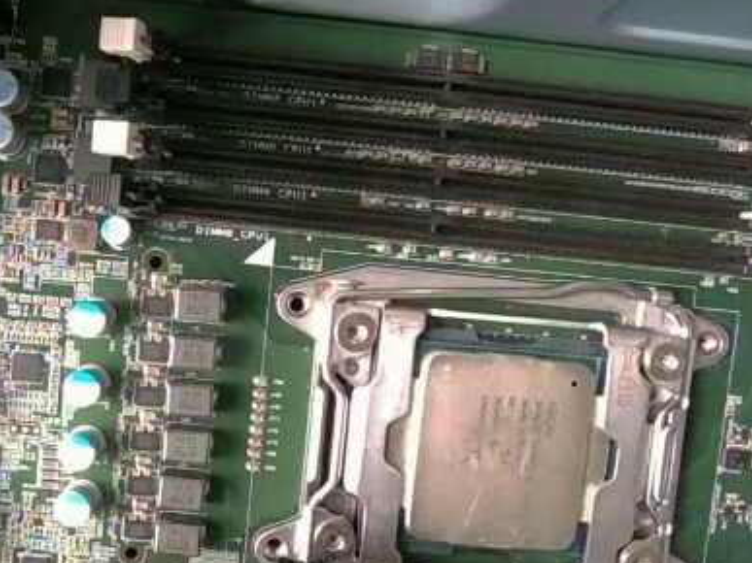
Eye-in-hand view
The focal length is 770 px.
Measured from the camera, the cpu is 7 inches away.
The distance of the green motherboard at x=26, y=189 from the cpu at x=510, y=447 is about 5 inches.
